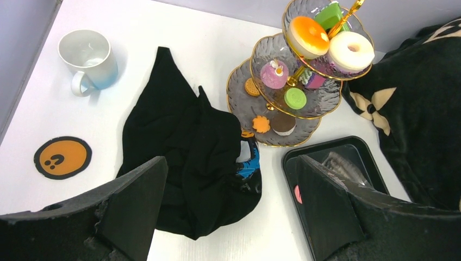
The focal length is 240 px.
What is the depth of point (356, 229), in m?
0.077
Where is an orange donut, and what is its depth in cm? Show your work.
Position in the image: (307, 36)
Endpoints: (291, 21), (324, 54)
Apparent size = sqrt((324 - 291)^2 + (54 - 21)^2) = 47 px
Actual size ≈ 6.7 cm
Depth = focal length * actual size / apparent size = 240 * 6.7 / 47 = 34.2 cm
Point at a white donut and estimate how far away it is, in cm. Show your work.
Position in the image: (351, 51)
Endpoints: (334, 36), (366, 67)
Apparent size = sqrt((366 - 334)^2 + (67 - 36)^2) = 45 px
Actual size ≈ 6.5 cm
Depth = focal length * actual size / apparent size = 240 * 6.5 / 45 = 34.7 cm
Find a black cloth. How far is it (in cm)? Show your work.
Position in the image: (175, 129)
Endpoints: (139, 97), (233, 222)
Apparent size = sqrt((233 - 139)^2 + (222 - 97)^2) = 156 px
Actual size ≈ 31.1 cm
Depth = focal length * actual size / apparent size = 240 * 31.1 / 156 = 47.8 cm
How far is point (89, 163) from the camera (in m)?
0.438
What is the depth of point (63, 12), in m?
0.536
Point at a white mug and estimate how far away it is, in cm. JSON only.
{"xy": [83, 47], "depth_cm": 45.9}
